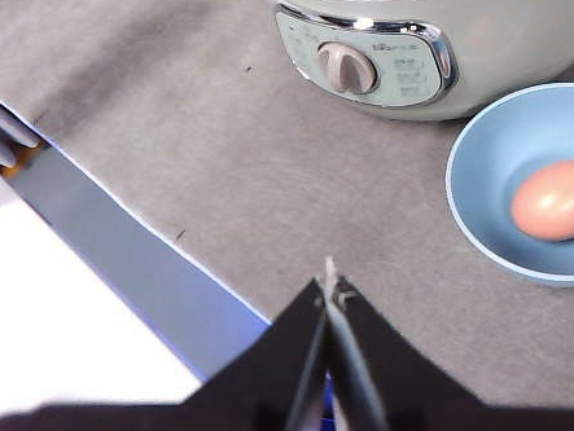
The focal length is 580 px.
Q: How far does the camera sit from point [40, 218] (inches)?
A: 20.7 inches
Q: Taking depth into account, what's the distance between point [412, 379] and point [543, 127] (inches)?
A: 11.8 inches
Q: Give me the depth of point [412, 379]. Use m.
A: 0.087 metres
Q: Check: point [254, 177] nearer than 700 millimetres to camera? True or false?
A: true
